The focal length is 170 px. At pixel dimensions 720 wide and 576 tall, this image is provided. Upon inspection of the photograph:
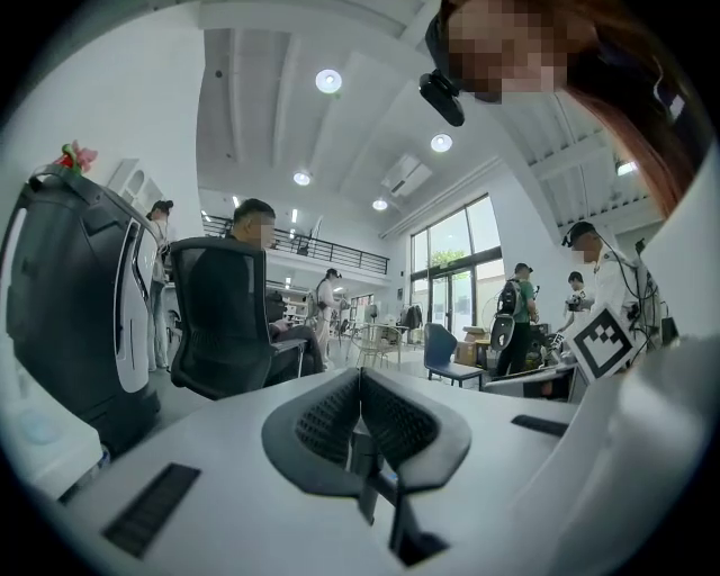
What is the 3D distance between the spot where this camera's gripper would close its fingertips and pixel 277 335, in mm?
789

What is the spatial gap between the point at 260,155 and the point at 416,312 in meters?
7.740

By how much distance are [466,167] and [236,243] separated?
6.276m

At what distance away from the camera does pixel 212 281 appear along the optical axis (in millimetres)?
497

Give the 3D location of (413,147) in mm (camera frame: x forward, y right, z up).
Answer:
(4108, 1583, 4093)

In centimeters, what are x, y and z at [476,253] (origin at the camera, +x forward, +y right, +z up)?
(444.1, 345.5, 96.0)

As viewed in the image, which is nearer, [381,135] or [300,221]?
[381,135]

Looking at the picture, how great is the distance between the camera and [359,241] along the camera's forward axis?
742.3 cm

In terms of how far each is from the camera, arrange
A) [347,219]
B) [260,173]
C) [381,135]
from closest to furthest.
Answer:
[381,135], [260,173], [347,219]

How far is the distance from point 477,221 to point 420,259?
8.583 feet

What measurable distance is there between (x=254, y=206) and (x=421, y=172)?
5703 millimetres

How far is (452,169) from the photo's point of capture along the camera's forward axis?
4.416m

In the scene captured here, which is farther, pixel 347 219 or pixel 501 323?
pixel 347 219

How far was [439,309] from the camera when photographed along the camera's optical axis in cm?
551.4

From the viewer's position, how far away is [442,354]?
5.186ft

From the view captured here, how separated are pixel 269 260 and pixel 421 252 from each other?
5865 mm

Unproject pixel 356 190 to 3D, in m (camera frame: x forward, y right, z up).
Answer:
(6.089, -0.148, 3.694)

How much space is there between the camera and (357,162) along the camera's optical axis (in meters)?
4.883

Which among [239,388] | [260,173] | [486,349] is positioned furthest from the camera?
[260,173]

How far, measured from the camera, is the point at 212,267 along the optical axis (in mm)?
486

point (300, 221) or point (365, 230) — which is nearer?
point (300, 221)

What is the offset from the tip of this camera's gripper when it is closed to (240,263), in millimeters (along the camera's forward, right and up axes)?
(381, -401, 126)

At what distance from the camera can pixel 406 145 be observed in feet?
13.450

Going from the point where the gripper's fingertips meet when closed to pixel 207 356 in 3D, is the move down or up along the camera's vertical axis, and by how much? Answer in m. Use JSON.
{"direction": "down", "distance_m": 0.230}

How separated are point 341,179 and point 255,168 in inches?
124.11

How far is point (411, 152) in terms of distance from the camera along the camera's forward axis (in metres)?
4.280

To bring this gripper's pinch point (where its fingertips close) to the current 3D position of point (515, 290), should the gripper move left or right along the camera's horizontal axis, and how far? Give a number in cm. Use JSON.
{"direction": "right", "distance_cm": 209.8}
